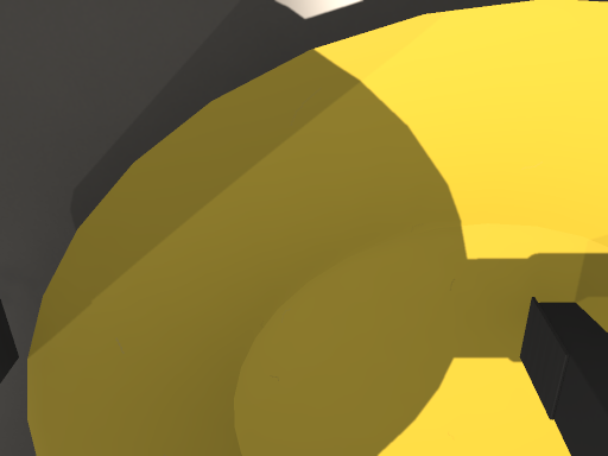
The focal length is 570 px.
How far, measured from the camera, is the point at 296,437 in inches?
4.81

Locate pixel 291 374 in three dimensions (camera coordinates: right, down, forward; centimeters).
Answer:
(-0.3, 3.0, 11.4)

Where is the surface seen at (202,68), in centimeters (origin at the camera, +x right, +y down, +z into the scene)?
(-1.6, -2.5, 8.9)

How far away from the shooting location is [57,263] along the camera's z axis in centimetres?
10.7

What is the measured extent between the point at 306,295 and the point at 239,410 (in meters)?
0.033

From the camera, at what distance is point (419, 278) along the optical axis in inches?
4.02

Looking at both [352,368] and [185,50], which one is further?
[352,368]

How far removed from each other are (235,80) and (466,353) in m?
0.067

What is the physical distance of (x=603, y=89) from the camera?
0.076 m

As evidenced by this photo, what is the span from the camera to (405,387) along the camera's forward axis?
0.376 feet

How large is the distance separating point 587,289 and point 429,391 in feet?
0.119

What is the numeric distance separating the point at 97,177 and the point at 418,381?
0.073 meters

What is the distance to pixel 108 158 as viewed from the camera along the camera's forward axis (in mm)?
97

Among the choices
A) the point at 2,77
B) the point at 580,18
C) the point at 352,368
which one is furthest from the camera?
the point at 352,368

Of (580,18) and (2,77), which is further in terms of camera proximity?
(2,77)

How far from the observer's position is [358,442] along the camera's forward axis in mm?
122

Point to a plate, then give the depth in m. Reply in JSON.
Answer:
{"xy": [343, 252], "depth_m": 0.099}

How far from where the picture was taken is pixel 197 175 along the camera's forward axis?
0.082m
